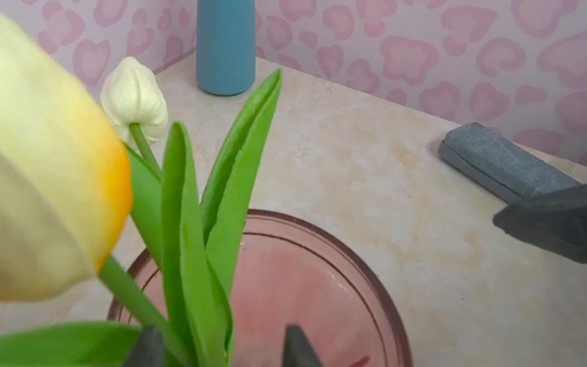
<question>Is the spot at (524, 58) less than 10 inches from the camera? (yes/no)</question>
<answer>No.</answer>
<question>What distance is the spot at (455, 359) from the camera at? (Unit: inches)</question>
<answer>The camera is 15.8 inches from the spot at (455, 359).</answer>
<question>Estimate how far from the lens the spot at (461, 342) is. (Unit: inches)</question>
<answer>Approximately 16.3 inches.</answer>
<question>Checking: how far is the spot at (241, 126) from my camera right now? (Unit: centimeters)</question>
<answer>Maybe 17.9 centimeters.</answer>
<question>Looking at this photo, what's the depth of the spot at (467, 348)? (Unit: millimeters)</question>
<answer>Maybe 410 millimeters.</answer>
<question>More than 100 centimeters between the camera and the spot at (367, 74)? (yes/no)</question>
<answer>No.</answer>
